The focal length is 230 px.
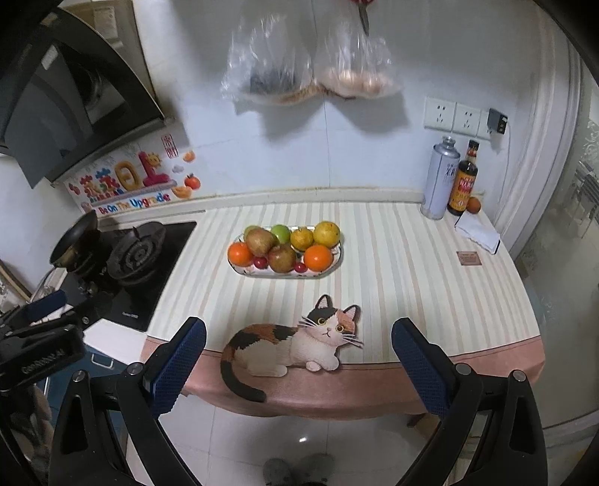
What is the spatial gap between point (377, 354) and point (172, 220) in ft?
2.565

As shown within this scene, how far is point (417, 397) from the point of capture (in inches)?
12.34

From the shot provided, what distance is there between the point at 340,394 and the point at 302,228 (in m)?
0.370

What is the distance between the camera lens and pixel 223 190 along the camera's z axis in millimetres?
711

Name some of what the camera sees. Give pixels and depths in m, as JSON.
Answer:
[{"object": "spray can", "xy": [440, 179], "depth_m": 0.504}, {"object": "cat-shaped mat", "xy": [296, 344], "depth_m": 0.424}, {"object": "oval white plate", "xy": [240, 270], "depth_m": 0.539}]

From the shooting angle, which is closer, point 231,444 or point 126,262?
point 126,262

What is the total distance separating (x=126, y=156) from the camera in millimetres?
595

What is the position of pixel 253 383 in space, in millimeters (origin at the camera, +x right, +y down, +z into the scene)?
(-83, 241, 379)

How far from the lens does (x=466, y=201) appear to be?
550 millimetres

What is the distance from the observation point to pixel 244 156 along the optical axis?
2.015 ft

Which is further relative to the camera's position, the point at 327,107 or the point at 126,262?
the point at 126,262

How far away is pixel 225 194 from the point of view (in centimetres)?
72.7

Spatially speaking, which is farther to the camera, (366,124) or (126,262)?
(126,262)

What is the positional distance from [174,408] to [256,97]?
1.461 meters

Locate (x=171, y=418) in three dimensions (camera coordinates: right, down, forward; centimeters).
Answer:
(-71.2, 93.0, 91.3)

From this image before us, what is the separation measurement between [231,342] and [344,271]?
29.6 cm

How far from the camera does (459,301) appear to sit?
1.391 feet

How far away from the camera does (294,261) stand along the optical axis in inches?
20.34
